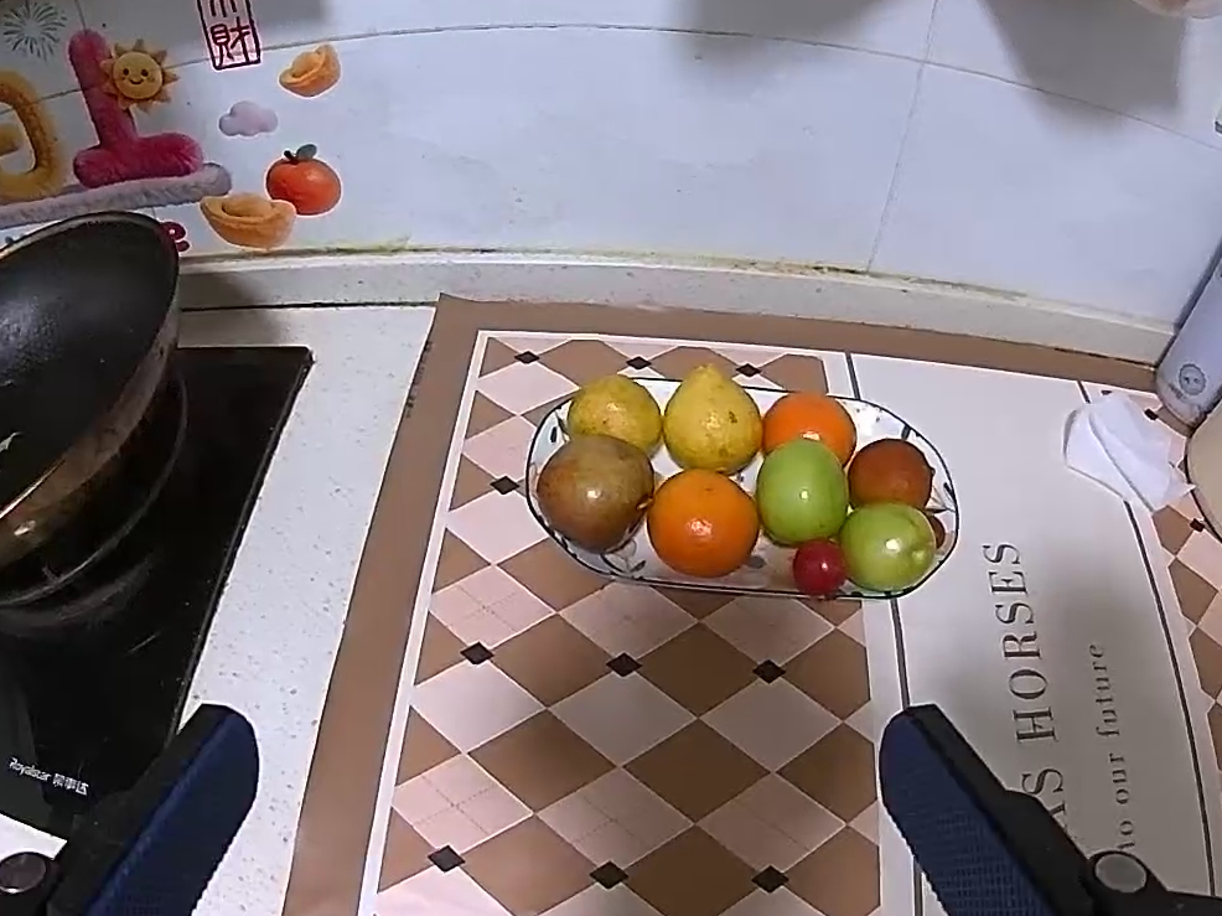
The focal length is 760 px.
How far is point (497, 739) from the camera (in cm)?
39.2
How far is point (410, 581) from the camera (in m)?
0.452
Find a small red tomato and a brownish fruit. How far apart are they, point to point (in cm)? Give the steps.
Small red tomato: pixel (817, 562), depth ≈ 39.2 cm
Brownish fruit: pixel (596, 482), depth ≈ 40.2 cm
Gap across the image ≈ 12.6 cm
Depth gap = 40.2 - 39.2 = 1.0 cm
Distance = sqrt(gap across the image^2 + depth gap^2) = sqrt(12.6^2 + 1.0^2) = 12.6 cm
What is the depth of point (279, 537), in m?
0.473
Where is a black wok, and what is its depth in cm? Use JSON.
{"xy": [11, 393], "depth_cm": 47.0}
